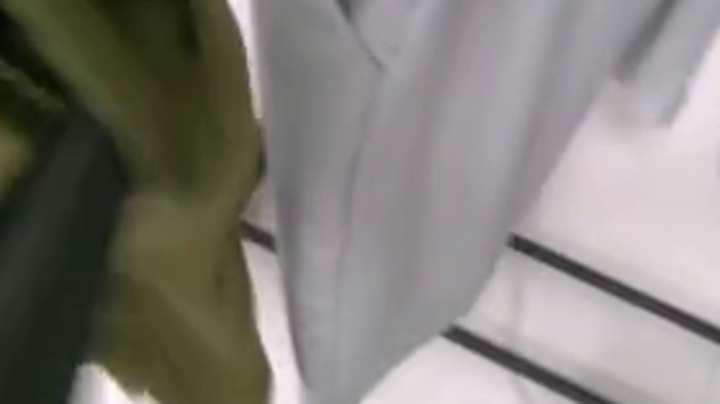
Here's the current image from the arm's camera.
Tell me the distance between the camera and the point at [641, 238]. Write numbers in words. One hundred thirteen centimetres.
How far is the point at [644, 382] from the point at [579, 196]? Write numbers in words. Twenty-six centimetres.
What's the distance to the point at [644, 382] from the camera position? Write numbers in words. One hundred five centimetres.
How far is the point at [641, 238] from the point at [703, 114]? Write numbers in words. Twenty-three centimetres.
